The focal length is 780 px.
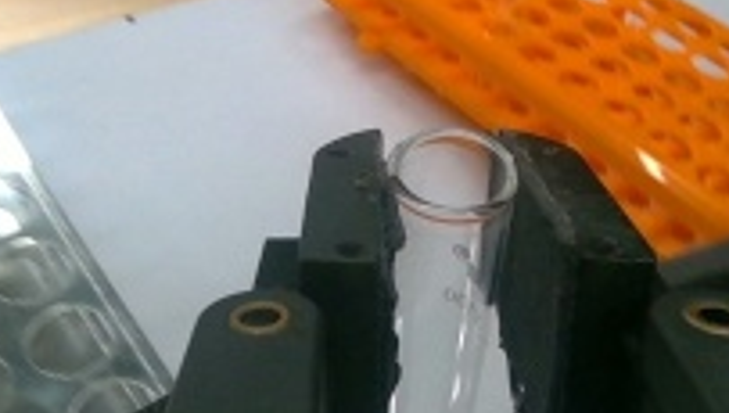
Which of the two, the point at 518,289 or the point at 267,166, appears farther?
the point at 267,166

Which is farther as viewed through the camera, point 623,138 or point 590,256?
point 623,138

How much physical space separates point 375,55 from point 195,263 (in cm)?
16.0

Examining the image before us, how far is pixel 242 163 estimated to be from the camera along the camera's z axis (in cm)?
32.8

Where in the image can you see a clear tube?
(443,332)

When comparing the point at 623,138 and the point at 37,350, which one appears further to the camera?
the point at 623,138

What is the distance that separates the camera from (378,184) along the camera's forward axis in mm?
98

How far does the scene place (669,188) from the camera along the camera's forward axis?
28.3 cm

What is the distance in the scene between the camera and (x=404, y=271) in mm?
103

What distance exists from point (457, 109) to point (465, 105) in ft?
0.06

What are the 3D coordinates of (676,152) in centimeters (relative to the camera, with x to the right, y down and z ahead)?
(12.0, -2.1, 30.1)

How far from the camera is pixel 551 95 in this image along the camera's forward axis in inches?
12.27

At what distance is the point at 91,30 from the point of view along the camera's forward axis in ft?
1.24

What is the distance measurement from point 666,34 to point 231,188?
21.1cm

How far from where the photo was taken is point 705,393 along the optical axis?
64 mm

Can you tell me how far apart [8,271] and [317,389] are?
5.67 inches

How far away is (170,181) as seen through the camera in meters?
0.32

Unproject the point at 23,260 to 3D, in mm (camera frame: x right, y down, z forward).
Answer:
(-83, 13, 188)
